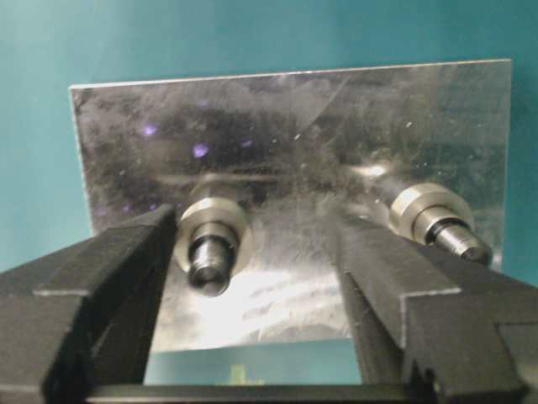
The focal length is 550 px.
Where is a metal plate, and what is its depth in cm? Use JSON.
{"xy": [303, 139], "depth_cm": 18.8}
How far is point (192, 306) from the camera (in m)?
0.201
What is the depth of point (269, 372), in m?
0.240
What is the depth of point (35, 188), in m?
0.211
